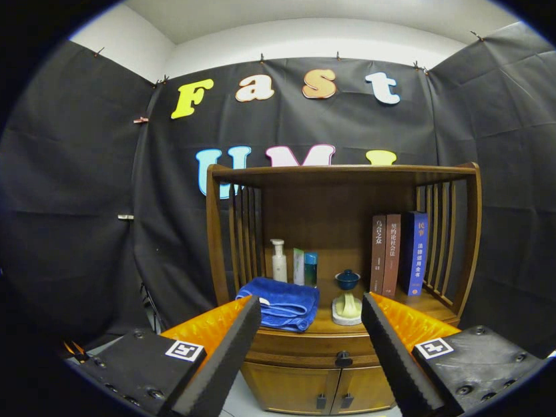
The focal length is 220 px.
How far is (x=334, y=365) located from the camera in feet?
1.180

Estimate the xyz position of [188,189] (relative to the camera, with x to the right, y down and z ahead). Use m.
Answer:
(-0.506, -0.123, 1.157)

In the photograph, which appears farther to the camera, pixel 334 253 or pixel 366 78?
pixel 366 78

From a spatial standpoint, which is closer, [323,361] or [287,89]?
[323,361]

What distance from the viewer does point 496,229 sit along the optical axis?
0.580 metres

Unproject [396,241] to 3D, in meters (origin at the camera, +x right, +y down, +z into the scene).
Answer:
(0.303, 0.098, 0.498)

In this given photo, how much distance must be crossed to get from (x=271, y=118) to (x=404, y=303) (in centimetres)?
115.3

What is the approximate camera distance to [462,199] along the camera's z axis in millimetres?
760

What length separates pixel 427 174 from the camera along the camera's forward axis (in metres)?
0.358

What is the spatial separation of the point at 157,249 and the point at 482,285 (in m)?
1.795

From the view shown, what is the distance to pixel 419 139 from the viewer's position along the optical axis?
0.996 meters

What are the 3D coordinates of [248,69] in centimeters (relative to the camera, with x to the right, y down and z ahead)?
(-23.4, -104.0, 114.9)

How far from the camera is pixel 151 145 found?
1.185m

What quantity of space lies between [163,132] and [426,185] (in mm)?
1429

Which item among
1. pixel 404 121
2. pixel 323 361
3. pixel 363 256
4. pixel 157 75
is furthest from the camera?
pixel 157 75

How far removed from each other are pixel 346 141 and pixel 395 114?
1.232 feet

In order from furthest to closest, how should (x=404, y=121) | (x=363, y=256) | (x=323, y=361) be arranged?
(x=404, y=121) → (x=363, y=256) → (x=323, y=361)

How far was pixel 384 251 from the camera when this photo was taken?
507 mm

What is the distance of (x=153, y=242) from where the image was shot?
3.918 feet

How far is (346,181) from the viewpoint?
54.3cm

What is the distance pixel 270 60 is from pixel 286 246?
1330 millimetres

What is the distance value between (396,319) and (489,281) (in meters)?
1.041

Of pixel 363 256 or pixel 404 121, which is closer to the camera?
pixel 363 256
